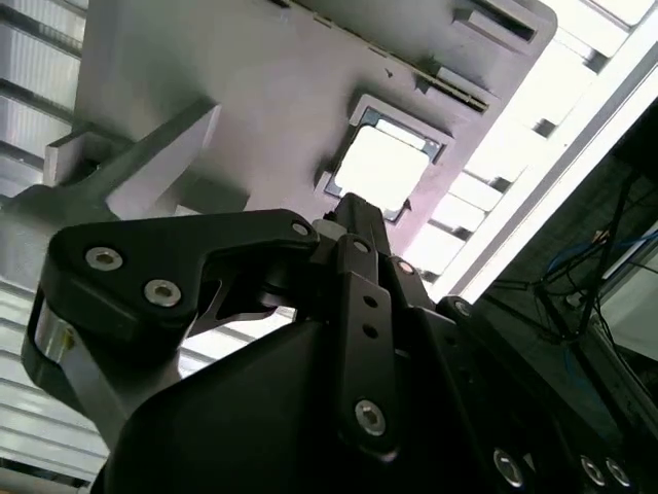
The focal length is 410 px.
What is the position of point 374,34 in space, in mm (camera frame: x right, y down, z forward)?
(24, -106, 205)

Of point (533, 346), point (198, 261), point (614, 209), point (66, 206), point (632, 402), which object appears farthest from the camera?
point (533, 346)

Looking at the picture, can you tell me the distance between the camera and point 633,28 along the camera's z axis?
0.205 metres

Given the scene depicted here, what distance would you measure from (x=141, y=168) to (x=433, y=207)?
17.3 cm

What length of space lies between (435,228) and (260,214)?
0.584 ft

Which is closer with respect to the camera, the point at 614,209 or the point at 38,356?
the point at 38,356

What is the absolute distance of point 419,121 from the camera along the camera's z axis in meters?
0.217

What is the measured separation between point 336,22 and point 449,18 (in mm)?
56

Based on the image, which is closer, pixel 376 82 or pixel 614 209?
pixel 376 82

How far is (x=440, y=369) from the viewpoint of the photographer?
8.5cm

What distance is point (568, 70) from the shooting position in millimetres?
216

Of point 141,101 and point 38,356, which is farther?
point 141,101

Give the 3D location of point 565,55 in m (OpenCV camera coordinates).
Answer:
(0.126, -0.099, 0.212)

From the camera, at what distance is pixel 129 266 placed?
3.04 inches

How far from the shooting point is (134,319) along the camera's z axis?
68 mm

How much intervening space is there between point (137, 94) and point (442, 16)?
0.551 feet

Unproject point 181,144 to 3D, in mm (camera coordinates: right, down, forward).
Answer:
(-67, -45, 186)

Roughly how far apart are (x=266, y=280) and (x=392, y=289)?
3.7 cm

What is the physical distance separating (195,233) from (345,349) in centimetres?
4.5

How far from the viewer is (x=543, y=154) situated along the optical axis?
0.790 ft

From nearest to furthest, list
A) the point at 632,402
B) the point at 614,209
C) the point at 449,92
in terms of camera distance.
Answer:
the point at 449,92 < the point at 632,402 < the point at 614,209

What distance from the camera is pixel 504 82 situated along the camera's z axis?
0.214m

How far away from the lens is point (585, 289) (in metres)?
1.202
